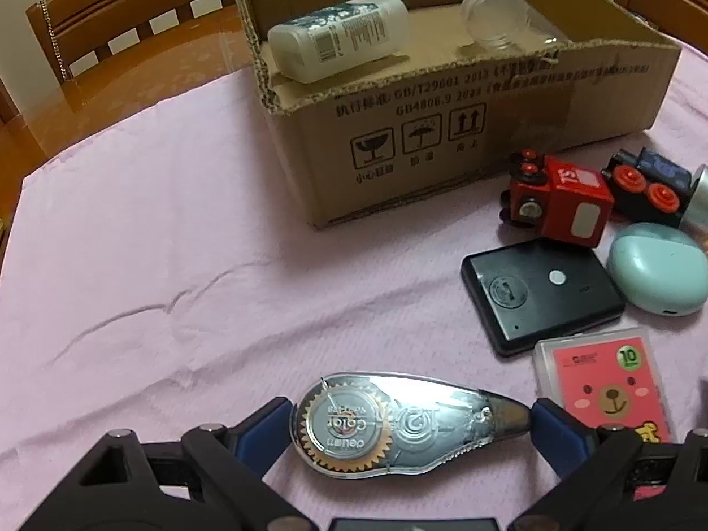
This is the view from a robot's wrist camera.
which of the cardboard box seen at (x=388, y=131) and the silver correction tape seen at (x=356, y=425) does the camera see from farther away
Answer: The cardboard box is the farther one.
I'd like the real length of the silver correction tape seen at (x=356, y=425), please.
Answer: 8.4 centimetres or so.
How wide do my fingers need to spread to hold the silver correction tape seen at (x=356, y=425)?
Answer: 3.4 centimetres wide.
